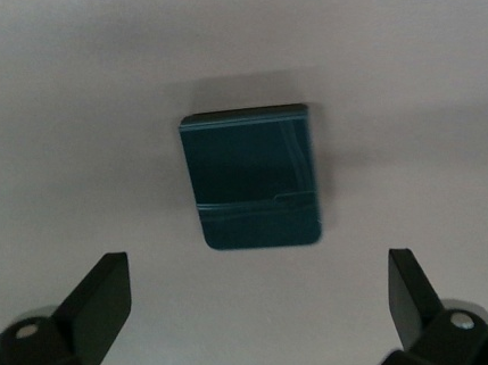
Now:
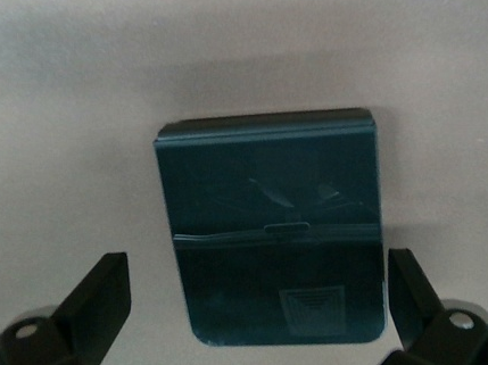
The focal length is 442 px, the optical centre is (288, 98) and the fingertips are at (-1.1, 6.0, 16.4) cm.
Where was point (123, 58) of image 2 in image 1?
[160, 68]
